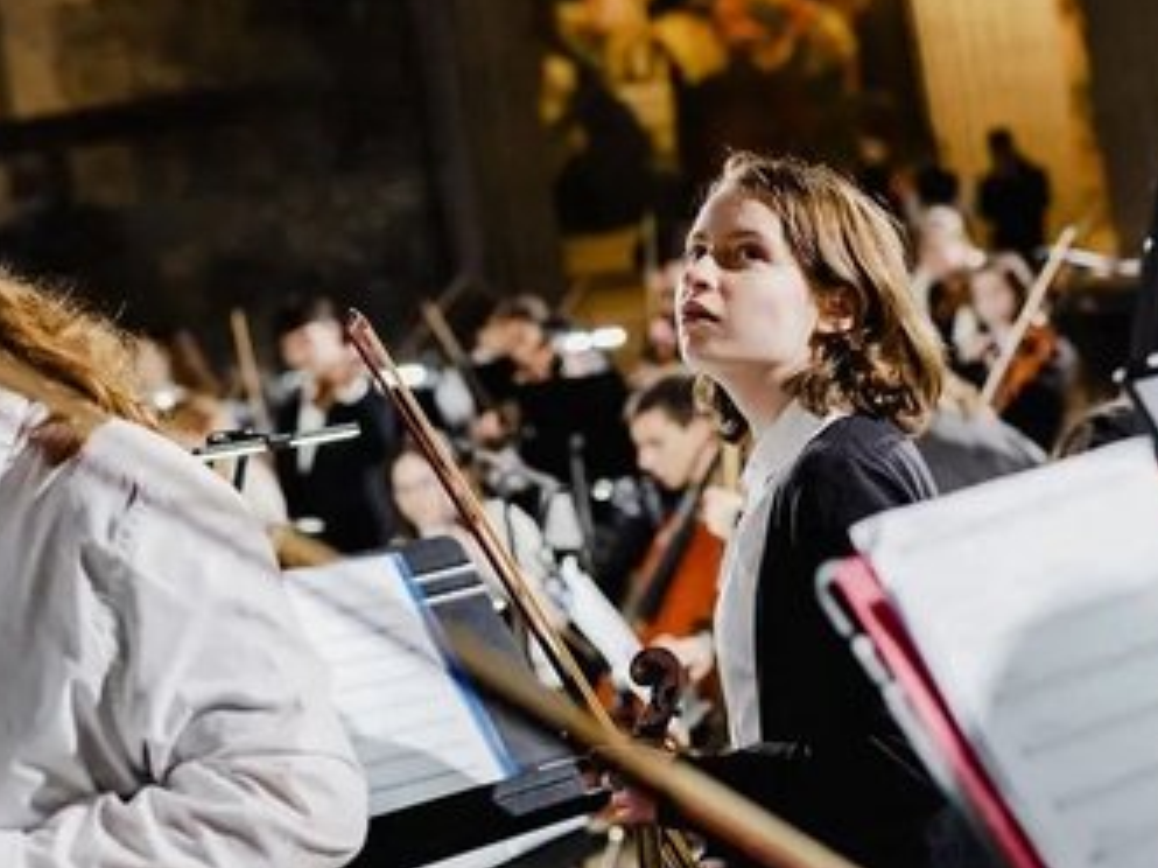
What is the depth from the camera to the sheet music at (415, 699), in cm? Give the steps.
Edges: (358, 556), (446, 797)
Real span across the view ≈ 29.7 cm
Apparent span = √((446 − 358)² + (797 − 556)²) = 257 px
Focal length ≈ 2330 px
Distance from the camera = focal length × real span / apparent span = 2330 × 29.7 / 257 = 269.3 cm
